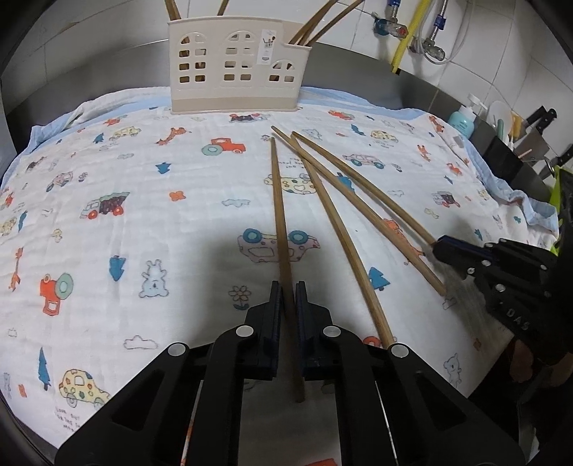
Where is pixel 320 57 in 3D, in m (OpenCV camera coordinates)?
(0.061, -0.344, 0.331)

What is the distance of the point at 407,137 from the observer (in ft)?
1.101

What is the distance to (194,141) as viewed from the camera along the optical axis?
0.701ft

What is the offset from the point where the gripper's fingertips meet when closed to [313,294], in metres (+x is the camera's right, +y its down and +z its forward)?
(0.015, 0.004, 0.003)

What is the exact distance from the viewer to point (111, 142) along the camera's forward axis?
0.645 ft

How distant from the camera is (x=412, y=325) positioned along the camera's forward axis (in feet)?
0.420

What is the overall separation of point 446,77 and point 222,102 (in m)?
0.628

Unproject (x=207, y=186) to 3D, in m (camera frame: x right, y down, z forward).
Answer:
(-0.069, -0.039, 0.175)

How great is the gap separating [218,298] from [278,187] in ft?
0.342

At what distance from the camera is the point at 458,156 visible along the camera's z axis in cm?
36.9

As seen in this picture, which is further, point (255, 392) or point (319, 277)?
point (319, 277)

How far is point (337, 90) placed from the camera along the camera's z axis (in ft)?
1.314

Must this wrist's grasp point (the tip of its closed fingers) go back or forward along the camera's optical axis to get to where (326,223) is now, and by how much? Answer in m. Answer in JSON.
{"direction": "forward", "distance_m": 0.040}

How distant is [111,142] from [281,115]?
9.40 inches

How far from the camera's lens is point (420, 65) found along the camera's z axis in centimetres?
37.9

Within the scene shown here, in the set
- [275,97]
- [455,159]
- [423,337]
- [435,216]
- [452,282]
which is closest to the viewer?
[423,337]

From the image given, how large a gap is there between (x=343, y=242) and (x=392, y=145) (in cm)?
22.7

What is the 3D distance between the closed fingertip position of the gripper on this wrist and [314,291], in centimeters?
1.7

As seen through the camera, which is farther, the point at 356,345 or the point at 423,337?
the point at 423,337

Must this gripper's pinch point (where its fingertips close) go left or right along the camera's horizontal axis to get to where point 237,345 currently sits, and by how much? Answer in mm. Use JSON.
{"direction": "left", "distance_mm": 18}

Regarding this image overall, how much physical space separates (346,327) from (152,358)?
0.116 meters

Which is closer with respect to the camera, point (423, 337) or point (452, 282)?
point (423, 337)

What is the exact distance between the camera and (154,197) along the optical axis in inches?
6.21

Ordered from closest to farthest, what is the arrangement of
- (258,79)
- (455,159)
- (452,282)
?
(452,282) → (258,79) → (455,159)

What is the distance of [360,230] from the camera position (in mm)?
174

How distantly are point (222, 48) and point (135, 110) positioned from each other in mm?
180

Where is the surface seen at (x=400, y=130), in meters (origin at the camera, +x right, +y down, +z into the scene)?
(0.215, -0.196, 0.353)
